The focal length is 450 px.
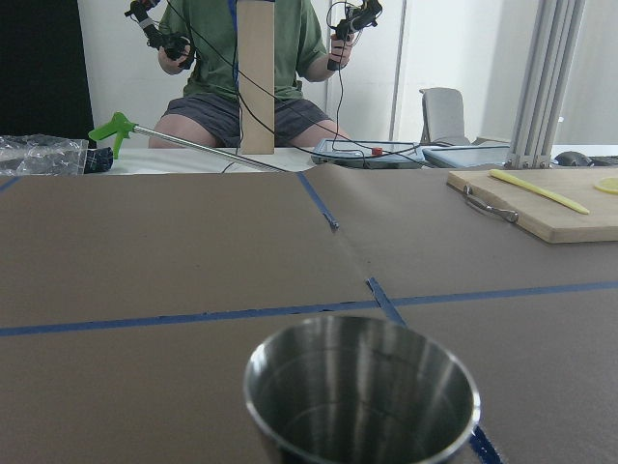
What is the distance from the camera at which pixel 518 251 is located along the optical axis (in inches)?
17.48

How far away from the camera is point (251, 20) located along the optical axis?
45.72 inches

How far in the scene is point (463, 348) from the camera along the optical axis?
296 mm

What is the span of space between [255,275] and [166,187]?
290 millimetres

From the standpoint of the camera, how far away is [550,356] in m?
0.29

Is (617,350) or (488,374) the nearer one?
(488,374)

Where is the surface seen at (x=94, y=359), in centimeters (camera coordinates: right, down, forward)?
(-13.2, 7.6, 27.6)

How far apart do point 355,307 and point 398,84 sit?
2.54 meters

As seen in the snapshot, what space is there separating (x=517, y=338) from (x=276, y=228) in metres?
0.26

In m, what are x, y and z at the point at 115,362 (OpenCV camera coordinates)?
(-0.118, 0.078, 0.273)

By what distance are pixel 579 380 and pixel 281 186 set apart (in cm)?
44.5

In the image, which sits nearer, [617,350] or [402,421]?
[402,421]

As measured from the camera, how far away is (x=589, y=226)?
469mm

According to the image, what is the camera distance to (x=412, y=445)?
0.599 ft

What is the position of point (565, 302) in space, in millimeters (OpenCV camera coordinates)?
(202, 53, 355)

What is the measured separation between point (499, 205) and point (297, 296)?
32.1 centimetres

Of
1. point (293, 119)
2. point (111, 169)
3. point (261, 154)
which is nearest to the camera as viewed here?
point (111, 169)

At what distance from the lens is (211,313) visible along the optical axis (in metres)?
0.33

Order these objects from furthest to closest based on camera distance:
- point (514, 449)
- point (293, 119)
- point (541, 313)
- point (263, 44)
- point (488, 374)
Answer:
point (293, 119) > point (263, 44) > point (541, 313) > point (488, 374) > point (514, 449)

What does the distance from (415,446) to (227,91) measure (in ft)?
5.05

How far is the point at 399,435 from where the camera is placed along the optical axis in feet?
0.61

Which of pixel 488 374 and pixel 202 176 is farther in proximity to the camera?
pixel 202 176

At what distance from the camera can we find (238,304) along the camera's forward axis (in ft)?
1.11
